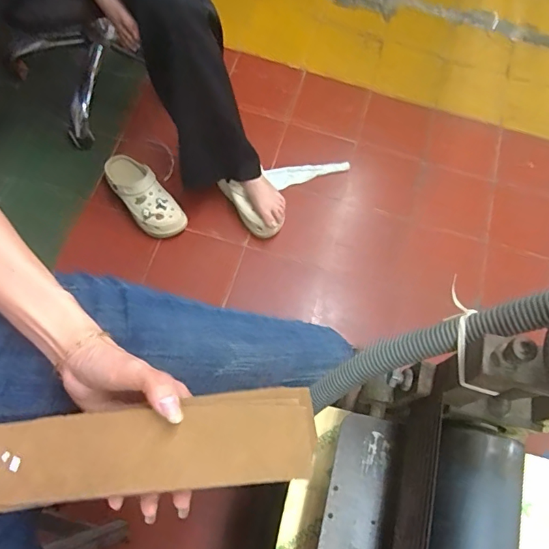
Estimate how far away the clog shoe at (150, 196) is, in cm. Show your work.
Edges: (113, 155), (176, 236)
Physical size parallel to the image plane: about 24.7 cm
Size in pixels = sqrt((176 - 113)^2 + (236 - 155)^2) = 103 px
Focal length: about 470 px
Depth = focal length * physical size / size in pixels = 470 * 24.7 / 103 = 112.7 cm
